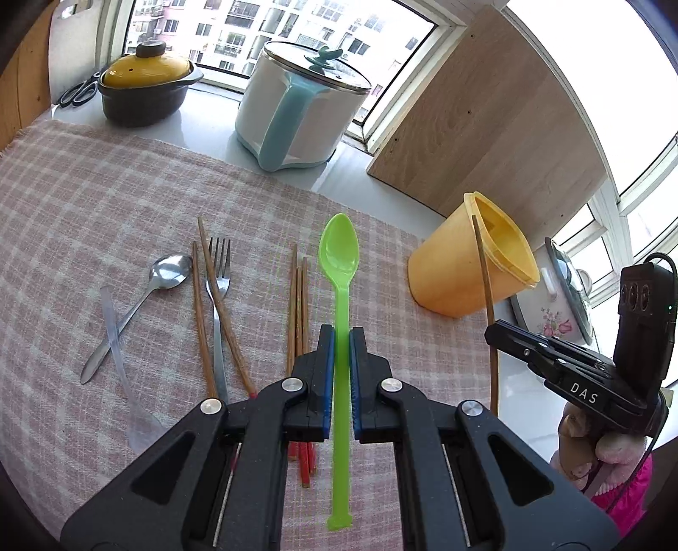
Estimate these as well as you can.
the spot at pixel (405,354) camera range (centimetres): 29.0
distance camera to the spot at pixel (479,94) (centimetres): 32.6
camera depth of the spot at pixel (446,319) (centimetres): 35.8
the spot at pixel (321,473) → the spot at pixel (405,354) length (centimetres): 16.7
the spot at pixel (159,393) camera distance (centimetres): 15.4
